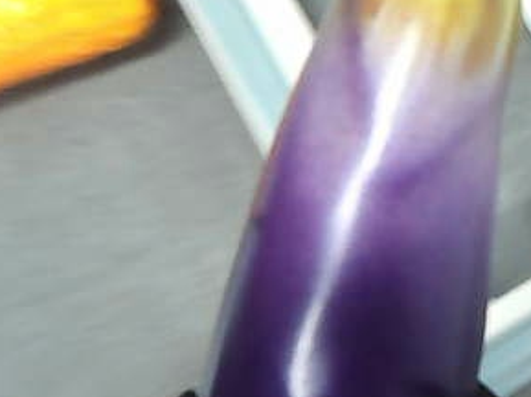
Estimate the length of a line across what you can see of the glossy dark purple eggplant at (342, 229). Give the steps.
Real size ≈ 2.9 cm
Opposite edges: (248, 220), (490, 245)
Size in pixels = sqrt((490 - 248)^2 + (245 - 220)^2) = 243 px
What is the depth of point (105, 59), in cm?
37.1
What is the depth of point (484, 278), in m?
0.101
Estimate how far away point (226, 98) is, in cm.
37.6
